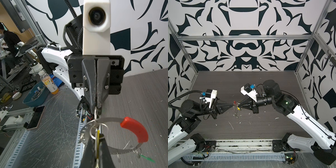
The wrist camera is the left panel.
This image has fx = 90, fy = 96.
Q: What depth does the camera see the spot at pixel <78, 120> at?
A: 0.558 meters
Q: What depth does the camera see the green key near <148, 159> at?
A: 0.320 meters
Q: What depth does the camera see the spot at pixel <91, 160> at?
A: 0.064 meters
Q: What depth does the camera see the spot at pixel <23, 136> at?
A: 0.632 meters
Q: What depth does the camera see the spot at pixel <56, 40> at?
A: 0.657 meters
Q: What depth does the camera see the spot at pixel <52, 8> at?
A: 0.549 meters
